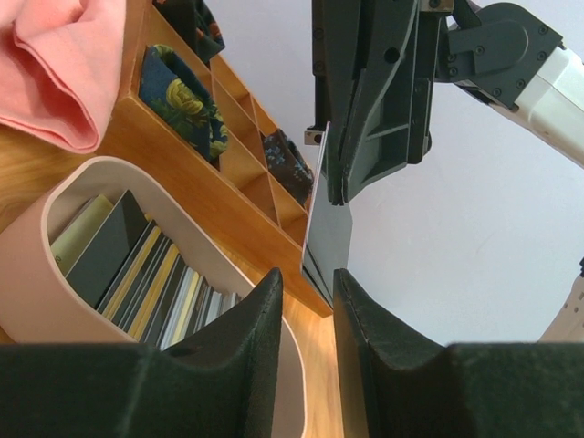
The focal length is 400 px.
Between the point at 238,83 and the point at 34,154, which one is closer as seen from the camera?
the point at 34,154

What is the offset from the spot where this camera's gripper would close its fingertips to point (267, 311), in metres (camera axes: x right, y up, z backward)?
(-0.013, -0.003, 0.051)

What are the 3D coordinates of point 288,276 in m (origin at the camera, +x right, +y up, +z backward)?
(-0.003, -0.059, -0.408)

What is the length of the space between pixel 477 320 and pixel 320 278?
27.31 inches

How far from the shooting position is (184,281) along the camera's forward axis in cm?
23.9

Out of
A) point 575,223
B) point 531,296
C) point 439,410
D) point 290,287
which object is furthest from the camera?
point 531,296

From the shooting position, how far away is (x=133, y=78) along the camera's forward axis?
0.255 metres

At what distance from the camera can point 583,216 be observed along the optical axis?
629mm

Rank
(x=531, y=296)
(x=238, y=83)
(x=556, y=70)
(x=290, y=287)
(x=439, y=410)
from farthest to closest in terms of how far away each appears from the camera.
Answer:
1. (x=531, y=296)
2. (x=238, y=83)
3. (x=290, y=287)
4. (x=556, y=70)
5. (x=439, y=410)

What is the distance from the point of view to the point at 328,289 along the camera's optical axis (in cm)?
17.4

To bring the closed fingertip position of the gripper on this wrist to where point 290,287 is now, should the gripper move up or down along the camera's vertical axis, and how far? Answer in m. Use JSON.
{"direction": "down", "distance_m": 0.054}

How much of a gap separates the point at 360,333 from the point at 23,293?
13.1 cm

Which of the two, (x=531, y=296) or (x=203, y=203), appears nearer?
(x=203, y=203)

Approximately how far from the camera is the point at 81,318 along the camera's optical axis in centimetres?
14.7

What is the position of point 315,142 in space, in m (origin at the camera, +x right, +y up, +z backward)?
(0.016, 0.050, -0.260)

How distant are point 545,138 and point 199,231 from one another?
0.282 m

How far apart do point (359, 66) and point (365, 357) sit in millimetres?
176

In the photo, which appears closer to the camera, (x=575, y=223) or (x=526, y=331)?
(x=575, y=223)

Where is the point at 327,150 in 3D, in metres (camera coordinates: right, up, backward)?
(0.017, 0.033, -0.188)

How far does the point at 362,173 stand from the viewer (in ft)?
0.654

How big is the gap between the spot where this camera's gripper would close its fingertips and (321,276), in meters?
0.015

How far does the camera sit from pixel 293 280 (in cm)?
41.6

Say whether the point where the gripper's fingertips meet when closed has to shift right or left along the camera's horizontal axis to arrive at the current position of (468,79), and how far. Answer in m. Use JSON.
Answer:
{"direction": "right", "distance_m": 0.125}

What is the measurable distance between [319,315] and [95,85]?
0.347 m

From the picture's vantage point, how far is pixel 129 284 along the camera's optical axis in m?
0.193

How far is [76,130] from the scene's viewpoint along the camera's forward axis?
22.4 cm

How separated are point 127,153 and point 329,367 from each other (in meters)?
0.300
